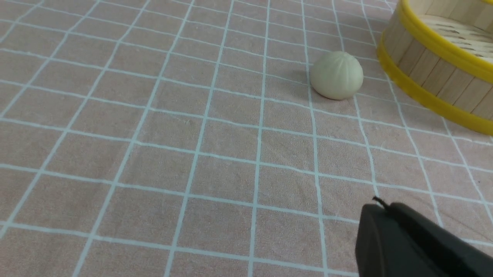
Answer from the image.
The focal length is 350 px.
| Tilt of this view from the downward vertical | 45° |
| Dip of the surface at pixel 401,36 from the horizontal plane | 88° |
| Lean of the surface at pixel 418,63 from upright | 0° |
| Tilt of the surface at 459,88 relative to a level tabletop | 90° |
